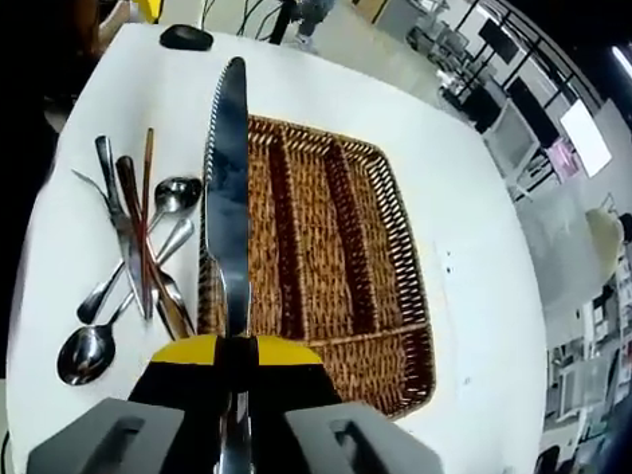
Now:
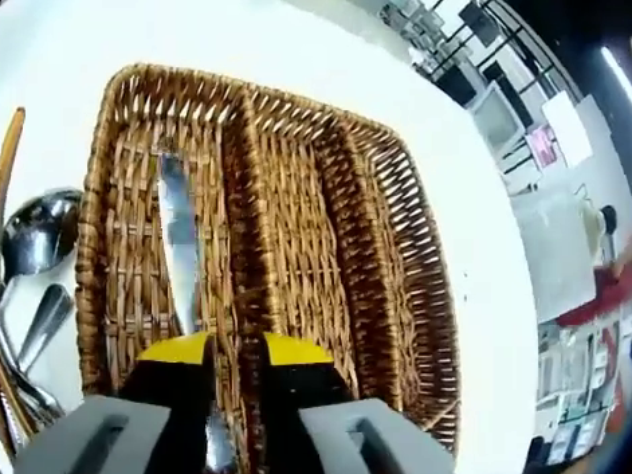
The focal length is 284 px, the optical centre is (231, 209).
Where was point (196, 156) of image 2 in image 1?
[255, 162]
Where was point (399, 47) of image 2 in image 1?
[427, 72]
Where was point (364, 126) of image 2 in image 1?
[354, 144]
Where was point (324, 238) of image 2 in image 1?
[328, 208]
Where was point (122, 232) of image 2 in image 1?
hidden
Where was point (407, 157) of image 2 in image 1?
[386, 164]
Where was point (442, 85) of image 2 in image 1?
[465, 106]
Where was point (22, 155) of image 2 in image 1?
[155, 155]
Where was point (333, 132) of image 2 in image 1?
[334, 148]
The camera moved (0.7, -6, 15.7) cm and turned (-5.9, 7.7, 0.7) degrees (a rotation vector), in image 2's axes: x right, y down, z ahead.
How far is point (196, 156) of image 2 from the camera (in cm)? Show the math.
In image 1: (255, 162)
Lens distortion: small
With the camera's turn undone = (255, 162) rotated by (5.9, -7.7, -0.7) degrees = (216, 131)
Parallax in y = 131 - 156 = -25 px
Pixels from centre = 131 - 209 = -78 px
Depth = (focal length · move down - pixels from centre · move ahead) / parallax = (284 · (-6) - (-78) · 15.7) / (-25) = (-1704 - (-1224.6)) / (-25) = -479.4 / (-25) = 19.2 cm
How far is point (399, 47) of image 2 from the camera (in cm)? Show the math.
In image 1: (427, 72)
Lens distortion: too large to triangulate
Estimated depth ≈ 335.1 cm
